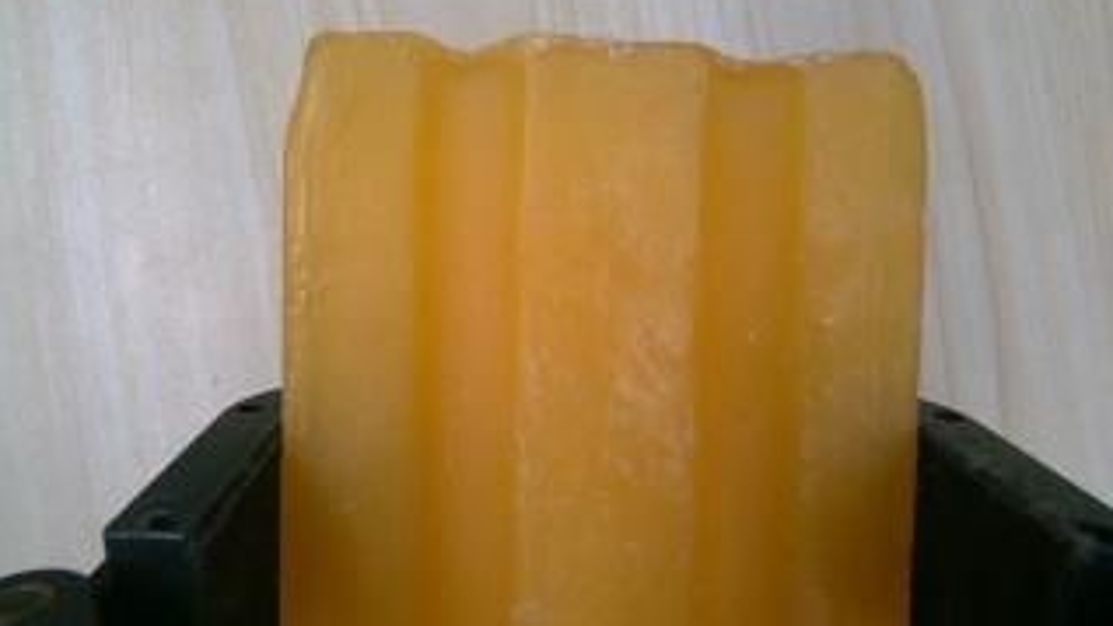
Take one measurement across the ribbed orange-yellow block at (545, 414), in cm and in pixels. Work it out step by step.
Physical size ≈ 6.6 cm
Edges: (286, 412), (916, 418)
Size in pixels = √((916 − 286)² + (418 − 412)²) = 630 px
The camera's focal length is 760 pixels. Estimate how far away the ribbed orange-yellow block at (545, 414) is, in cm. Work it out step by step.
Distance = focal length × physical size ÷ size in pixels = 760 × 6.6 ÷ 630 = 8.0 cm
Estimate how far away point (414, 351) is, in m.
0.078
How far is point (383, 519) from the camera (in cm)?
7.8
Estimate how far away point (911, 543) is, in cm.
8.2
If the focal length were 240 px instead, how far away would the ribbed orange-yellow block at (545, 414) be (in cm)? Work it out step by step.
Distance = focal length × physical size ÷ size in pixels = 240 × 6.6 ÷ 630 = 2.5 cm
